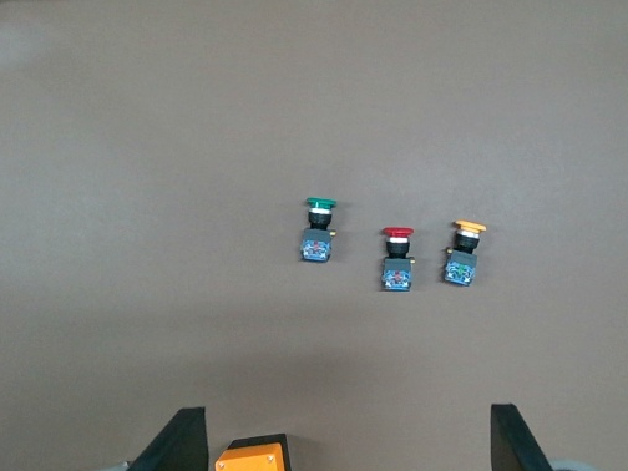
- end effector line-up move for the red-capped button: 3.4 cm to the right, then 1.9 cm up
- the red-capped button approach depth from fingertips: 43.9 cm
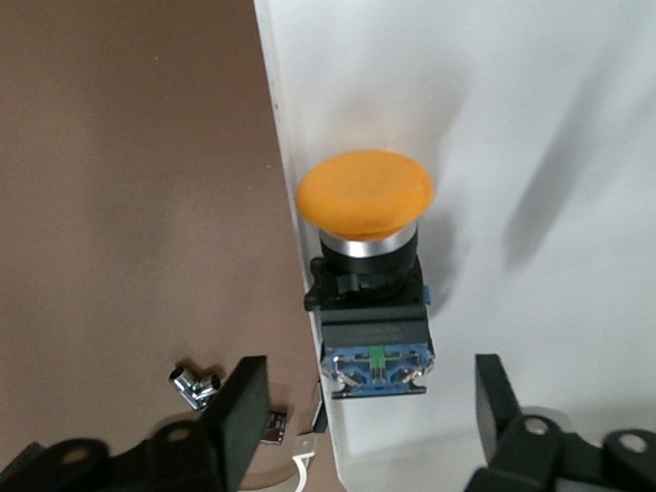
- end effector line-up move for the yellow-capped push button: 1.0 cm to the left, then 4.9 cm up
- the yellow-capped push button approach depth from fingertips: 7.9 cm
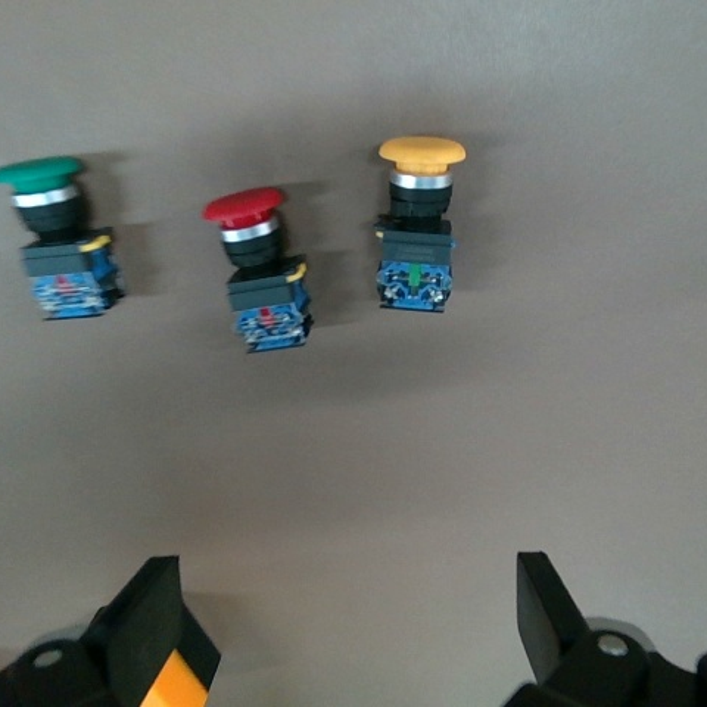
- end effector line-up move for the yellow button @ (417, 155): 2.5 cm to the right, then 13.7 cm up
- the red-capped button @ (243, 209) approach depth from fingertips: 11.6 cm
